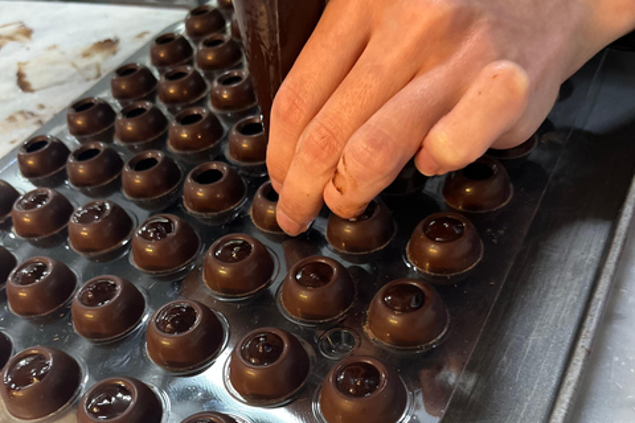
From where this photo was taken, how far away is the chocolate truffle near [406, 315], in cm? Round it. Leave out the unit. 30
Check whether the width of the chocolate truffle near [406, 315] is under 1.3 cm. no
